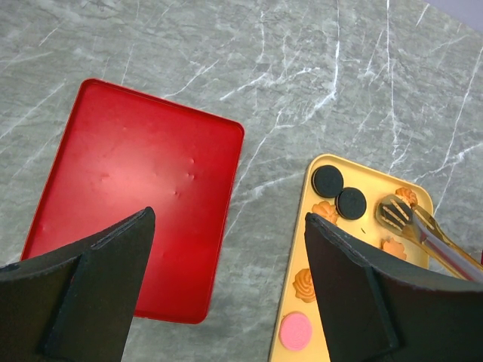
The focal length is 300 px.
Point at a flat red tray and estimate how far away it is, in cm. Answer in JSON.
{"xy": [136, 196], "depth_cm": 34.2}
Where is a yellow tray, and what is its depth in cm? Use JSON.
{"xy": [370, 176], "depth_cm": 43.7}
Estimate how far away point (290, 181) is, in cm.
40.2
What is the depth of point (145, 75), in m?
0.366
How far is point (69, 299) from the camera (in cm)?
7.7
